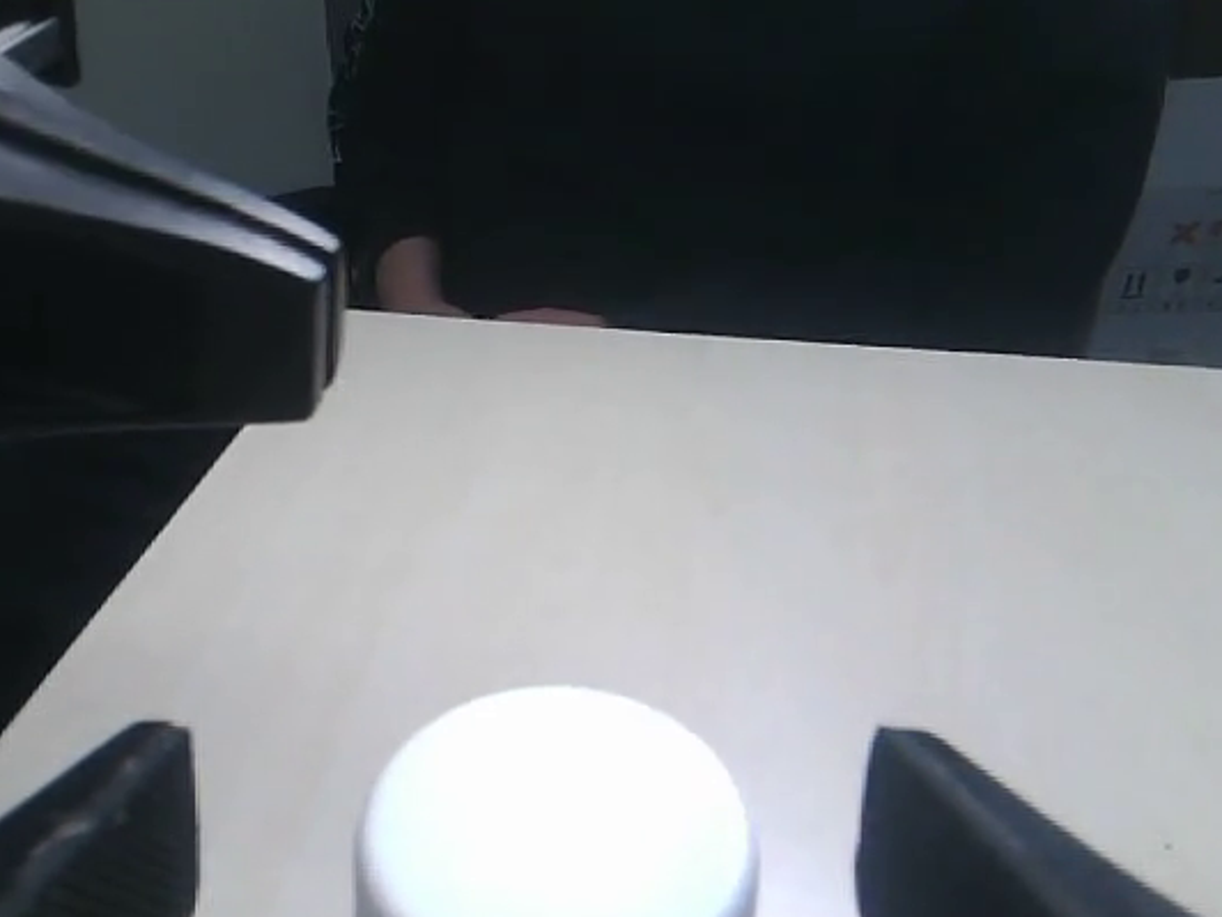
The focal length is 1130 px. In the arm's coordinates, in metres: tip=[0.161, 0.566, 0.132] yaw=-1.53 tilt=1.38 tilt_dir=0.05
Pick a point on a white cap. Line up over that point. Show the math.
White cap: at (557, 858)
Going straight down, the gripper lands at: (535, 802)
Gap right in the picture ~ 0.002 m
Gap up in the picture ~ -0.014 m
Picture right, in the arm's axes = (cos(yaw), sin(yaw)) = (cos(-1.53), sin(-1.53)) = (0.041, -0.999)
Picture up, in the arm's axes = (-sin(yaw), cos(yaw)) = (0.999, 0.041)
Move = gap right * picture right + gap up * picture up = 0.002 * (0.041, -0.999) + (-0.014) * (0.999, 0.041) = (-0.014, -0.003) m
Goal = tip + move = (0.161, 0.566) + (-0.014, -0.003) = (0.147, 0.563) m
Length of the move = sqrt((-0.014)**2 + (-0.003)**2) = 0.014 m
Lined up already (within 0.02 m)? 0.014 < 0.02, so yes
